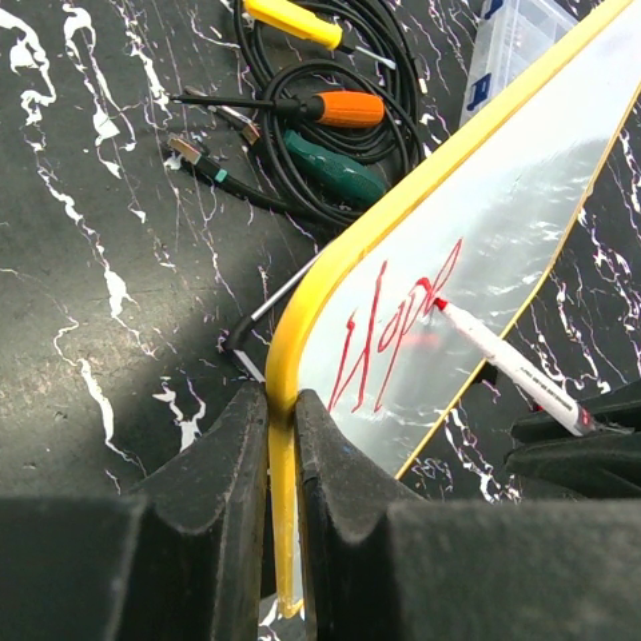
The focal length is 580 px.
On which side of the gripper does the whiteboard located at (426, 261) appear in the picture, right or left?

right

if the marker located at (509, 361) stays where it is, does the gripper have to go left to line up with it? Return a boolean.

false

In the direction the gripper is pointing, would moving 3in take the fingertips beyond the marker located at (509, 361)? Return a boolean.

true

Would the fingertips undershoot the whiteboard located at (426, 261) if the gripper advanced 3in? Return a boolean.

false

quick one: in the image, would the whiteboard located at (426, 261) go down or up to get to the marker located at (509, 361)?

down

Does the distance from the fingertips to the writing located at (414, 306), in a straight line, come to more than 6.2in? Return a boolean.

false

